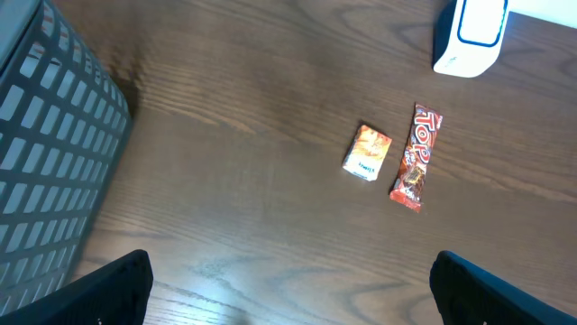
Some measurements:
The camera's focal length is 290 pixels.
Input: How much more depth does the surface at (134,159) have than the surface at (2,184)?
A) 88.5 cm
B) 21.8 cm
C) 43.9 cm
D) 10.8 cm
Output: B) 21.8 cm
